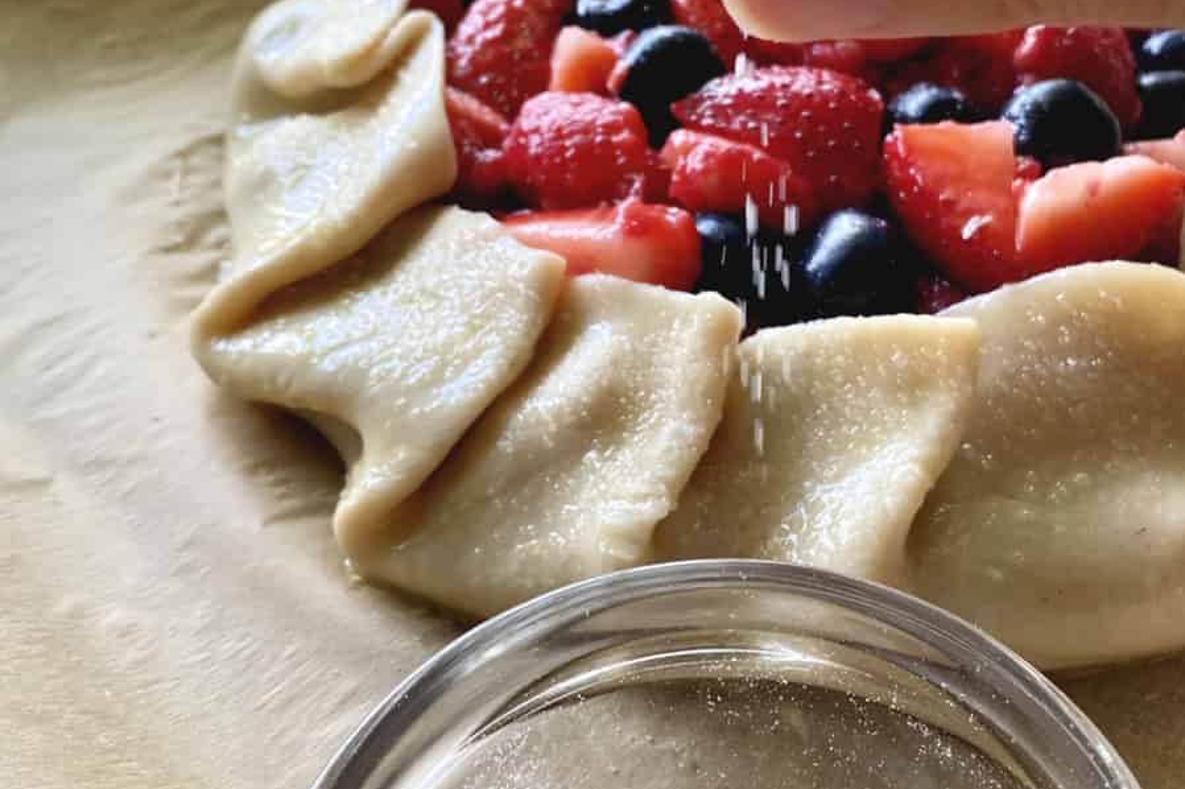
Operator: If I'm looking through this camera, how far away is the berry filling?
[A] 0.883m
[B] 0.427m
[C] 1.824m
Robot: B
